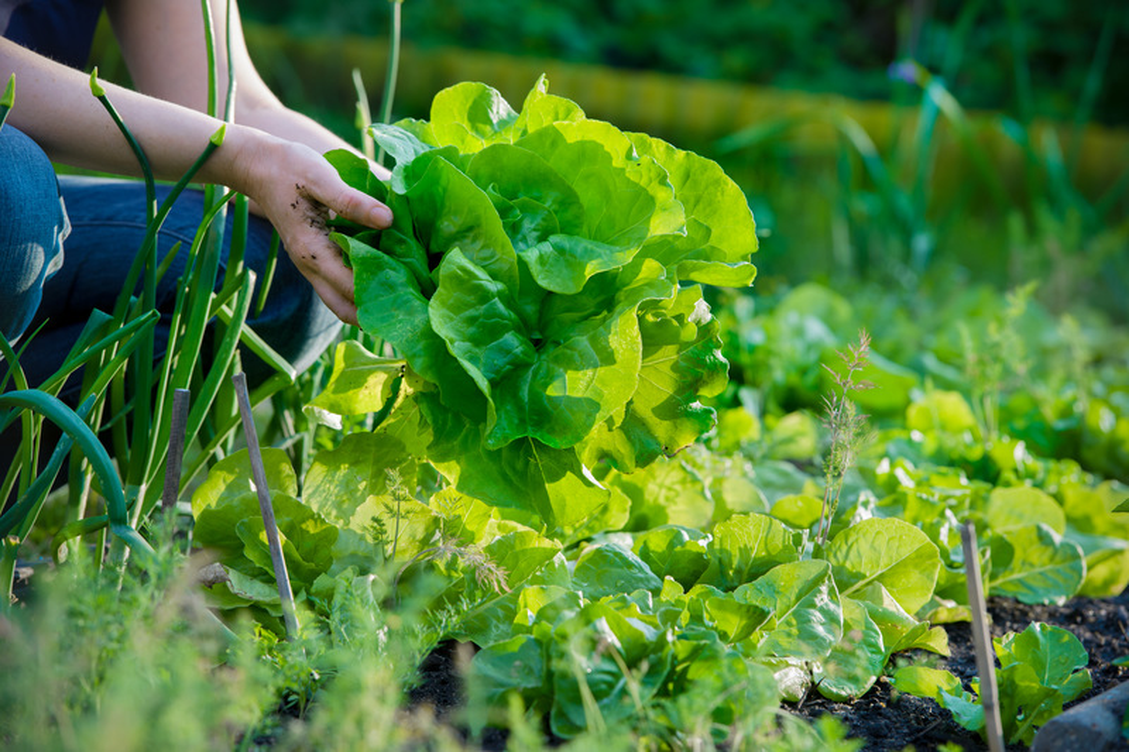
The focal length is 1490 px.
In this picture, how far from the camera is the wooden stick near (x=266, y=504)? [centimetres] A rough figure will do.
Answer:
Approx. 100 centimeters
Camera distance of the plant rosette near (x=544, y=298)? [centimetres] A rough figure will do.
Answer:
Approx. 108 centimeters
Tell me the distance between the plant rosette near (x=544, y=298) and the leafy green plant near (x=1018, y=679). [centimetres] A rough figure will do.
Answer:
Approx. 44 centimeters
